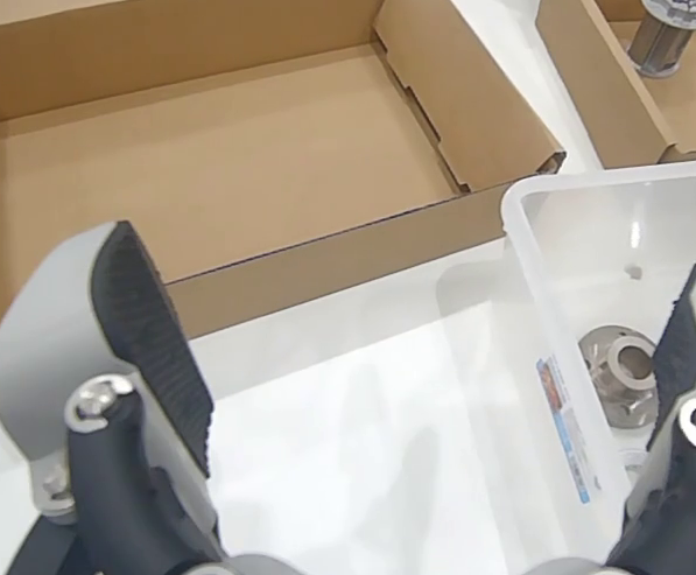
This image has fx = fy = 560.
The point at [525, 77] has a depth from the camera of 422 millimeters.
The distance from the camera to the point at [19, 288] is 331 millimeters.
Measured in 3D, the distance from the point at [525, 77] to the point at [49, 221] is 356 millimeters.
